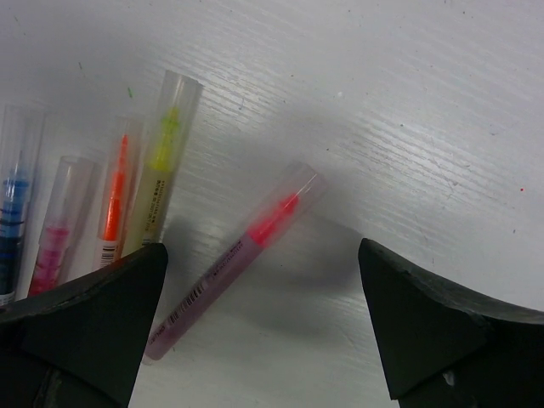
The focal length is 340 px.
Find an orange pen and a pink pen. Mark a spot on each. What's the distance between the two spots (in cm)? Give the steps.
Orange pen: at (121, 169), depth ~ 14.2 cm
Pink pen: at (74, 170), depth ~ 14.2 cm
Gap across the image ~ 2.1 cm
Depth gap = 14.2 - 14.2 = 0.0 cm
Distance = sqrt(gap across the image**2 + depth gap**2) = sqrt(2.1**2 + 0.0**2) = 2.1 cm
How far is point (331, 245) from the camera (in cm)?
15.1
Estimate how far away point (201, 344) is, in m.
0.161
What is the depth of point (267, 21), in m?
0.132
